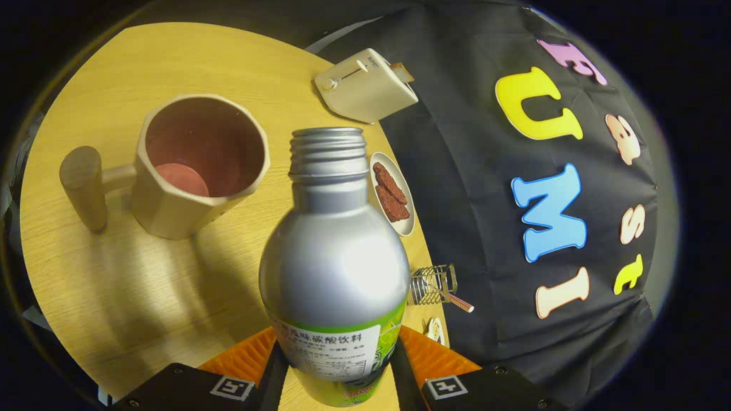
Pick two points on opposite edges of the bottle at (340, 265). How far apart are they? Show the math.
Physical span ~ 5.8 cm
Edges: (264, 247), (410, 283)
Span in the image = sqrt((410 - 264)**2 + (283 - 247)**2) = 150 px
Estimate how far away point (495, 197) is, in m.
0.62
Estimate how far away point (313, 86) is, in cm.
42.4
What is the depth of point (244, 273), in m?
0.22
